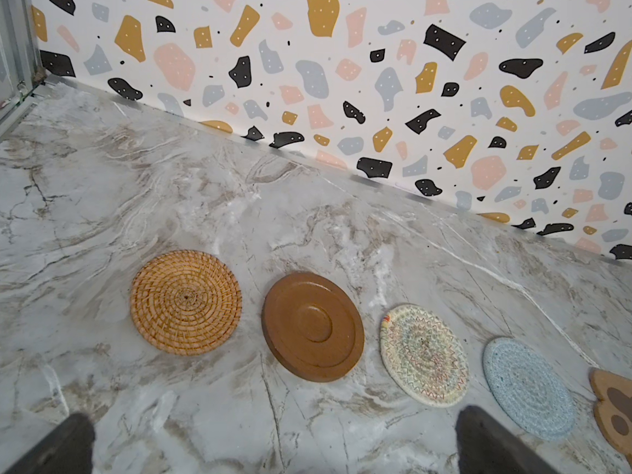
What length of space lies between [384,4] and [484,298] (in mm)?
374

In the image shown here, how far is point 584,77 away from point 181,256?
55.2cm

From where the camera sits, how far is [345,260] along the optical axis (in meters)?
0.470

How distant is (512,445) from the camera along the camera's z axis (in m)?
0.083

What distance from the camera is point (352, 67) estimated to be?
0.501 m

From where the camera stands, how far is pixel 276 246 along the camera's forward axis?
0.440 meters

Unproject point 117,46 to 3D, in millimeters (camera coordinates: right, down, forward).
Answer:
(-272, -241, 463)

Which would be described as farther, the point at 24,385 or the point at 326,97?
the point at 326,97

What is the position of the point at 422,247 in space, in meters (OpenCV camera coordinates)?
(0.145, 0.014, 0.541)

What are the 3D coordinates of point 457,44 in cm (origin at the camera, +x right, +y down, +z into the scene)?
(17.6, -22.8, 48.6)

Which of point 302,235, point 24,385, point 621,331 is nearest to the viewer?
point 24,385

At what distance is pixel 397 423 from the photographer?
14.54 inches

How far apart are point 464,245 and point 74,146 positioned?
548 mm

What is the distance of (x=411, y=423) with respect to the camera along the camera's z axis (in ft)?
1.228

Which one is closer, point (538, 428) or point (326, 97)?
point (538, 428)

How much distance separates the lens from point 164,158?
45.2cm

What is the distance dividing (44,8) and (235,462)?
541mm

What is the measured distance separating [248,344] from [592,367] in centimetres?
45.5

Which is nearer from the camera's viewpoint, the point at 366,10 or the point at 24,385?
the point at 24,385

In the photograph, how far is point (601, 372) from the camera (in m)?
0.515

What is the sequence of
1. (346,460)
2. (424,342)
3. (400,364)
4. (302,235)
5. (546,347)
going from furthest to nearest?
(546,347) > (302,235) > (424,342) > (400,364) > (346,460)

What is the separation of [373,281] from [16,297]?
37.1 centimetres

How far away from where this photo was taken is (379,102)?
0.539 meters
